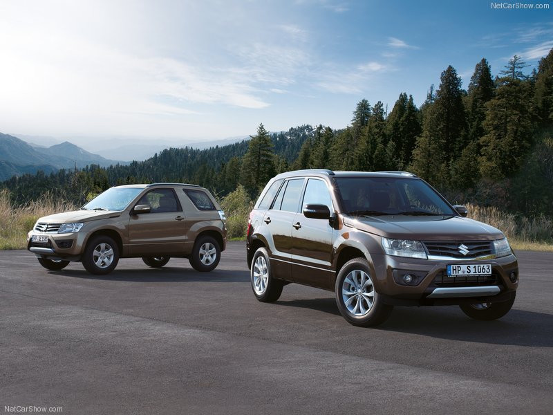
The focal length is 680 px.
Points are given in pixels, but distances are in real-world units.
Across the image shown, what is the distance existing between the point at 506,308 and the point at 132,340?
471 centimetres

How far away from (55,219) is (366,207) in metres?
8.08

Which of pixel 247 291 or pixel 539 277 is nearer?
pixel 247 291

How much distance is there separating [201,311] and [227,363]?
10.9ft

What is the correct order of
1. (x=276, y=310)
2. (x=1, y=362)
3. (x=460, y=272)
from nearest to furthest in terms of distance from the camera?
(x=1, y=362) < (x=460, y=272) < (x=276, y=310)

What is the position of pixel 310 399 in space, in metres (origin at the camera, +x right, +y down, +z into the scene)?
(0.26, 1.46, 5.15)

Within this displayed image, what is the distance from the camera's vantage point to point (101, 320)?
347 inches

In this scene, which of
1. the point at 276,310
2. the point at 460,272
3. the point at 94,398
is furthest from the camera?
the point at 276,310

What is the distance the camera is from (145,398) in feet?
17.0

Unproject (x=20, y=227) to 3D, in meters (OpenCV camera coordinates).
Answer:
(-9.67, 0.74, 25.62)

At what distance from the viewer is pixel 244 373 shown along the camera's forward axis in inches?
236

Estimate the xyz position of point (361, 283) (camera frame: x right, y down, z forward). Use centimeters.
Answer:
(105, 94, 832)

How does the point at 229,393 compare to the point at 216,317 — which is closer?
the point at 229,393

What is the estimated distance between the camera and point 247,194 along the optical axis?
109 feet

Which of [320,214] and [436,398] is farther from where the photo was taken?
[320,214]

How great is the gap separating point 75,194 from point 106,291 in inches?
727

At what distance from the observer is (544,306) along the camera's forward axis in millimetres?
10516

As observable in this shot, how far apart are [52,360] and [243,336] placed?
7.12 feet

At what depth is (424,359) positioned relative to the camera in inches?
259

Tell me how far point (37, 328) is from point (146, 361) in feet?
7.84

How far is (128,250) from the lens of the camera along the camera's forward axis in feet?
48.7

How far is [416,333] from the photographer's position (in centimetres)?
802

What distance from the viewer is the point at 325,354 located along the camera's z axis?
6793mm
